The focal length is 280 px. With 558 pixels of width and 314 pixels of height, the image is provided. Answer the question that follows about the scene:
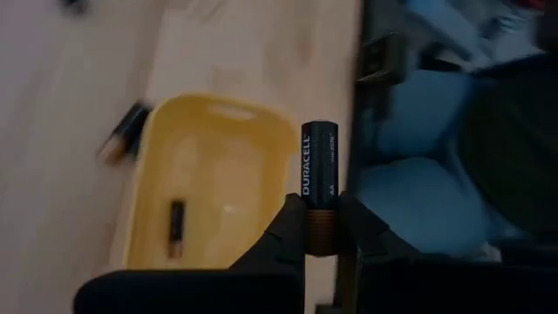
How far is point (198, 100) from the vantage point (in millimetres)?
185

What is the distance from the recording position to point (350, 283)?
2.56 inches

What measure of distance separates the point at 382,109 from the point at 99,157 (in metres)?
0.254

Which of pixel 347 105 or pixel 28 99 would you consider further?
pixel 347 105

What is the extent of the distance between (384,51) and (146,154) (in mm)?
238

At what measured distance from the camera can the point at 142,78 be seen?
0.218 m

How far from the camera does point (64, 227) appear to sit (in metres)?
0.187

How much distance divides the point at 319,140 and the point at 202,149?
0.150m

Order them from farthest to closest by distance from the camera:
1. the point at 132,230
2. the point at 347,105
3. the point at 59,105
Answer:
the point at 347,105 > the point at 59,105 > the point at 132,230

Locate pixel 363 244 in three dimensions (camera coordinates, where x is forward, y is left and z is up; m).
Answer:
(0.066, -0.019, -0.020)

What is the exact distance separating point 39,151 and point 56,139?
12mm

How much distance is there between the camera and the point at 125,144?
0.199 m

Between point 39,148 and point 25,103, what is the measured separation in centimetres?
3.1

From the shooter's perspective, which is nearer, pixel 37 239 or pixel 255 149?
pixel 37 239

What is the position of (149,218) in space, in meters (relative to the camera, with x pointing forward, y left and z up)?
(0.208, 0.097, -0.044)

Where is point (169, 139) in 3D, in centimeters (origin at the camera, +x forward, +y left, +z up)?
(21.9, 8.6, 1.5)

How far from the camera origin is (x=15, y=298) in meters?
0.173

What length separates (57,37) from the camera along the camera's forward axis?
19.6 centimetres

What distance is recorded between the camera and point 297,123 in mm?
275

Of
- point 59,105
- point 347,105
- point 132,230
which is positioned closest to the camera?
point 132,230

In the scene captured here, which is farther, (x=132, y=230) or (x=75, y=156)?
(x=75, y=156)

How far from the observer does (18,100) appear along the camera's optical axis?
0.183 m

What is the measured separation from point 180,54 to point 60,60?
82 mm
